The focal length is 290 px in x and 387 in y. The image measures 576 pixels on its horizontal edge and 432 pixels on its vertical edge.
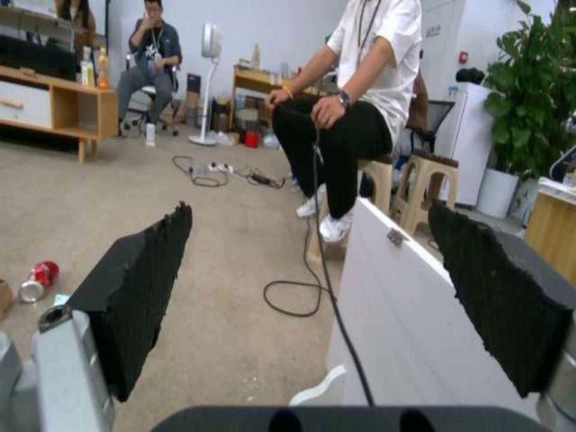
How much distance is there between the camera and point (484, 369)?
0.371 metres

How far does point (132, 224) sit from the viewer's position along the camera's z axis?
4.603ft

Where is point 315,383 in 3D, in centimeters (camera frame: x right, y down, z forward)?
(7.4, 36.3, 83.4)

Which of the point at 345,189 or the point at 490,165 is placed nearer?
the point at 345,189

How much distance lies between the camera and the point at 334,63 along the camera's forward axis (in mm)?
1541

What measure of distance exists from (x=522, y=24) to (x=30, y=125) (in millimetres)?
4662

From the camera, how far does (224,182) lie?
2.314 meters

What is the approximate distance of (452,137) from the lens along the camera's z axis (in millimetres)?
3289

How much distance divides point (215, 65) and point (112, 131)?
60.87 inches

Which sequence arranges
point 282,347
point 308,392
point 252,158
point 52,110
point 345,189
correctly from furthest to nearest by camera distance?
1. point 252,158
2. point 52,110
3. point 345,189
4. point 282,347
5. point 308,392

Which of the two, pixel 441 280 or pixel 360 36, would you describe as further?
pixel 360 36

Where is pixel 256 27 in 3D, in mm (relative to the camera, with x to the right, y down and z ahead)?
(-539, -2250, 4675)

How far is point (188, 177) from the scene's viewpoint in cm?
224.0

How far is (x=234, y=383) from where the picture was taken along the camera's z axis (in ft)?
2.556

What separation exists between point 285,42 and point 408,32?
397.9 centimetres

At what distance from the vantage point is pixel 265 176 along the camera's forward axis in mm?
2613

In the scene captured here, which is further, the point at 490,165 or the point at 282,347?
the point at 490,165

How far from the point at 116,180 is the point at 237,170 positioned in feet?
3.519

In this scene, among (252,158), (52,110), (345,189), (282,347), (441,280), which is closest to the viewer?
(441,280)

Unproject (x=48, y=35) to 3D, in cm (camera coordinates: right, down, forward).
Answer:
(-245.1, -136.8, 295.3)

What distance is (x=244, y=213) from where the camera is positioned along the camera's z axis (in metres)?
1.848

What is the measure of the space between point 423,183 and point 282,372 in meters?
1.707

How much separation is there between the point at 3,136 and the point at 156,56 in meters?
1.542
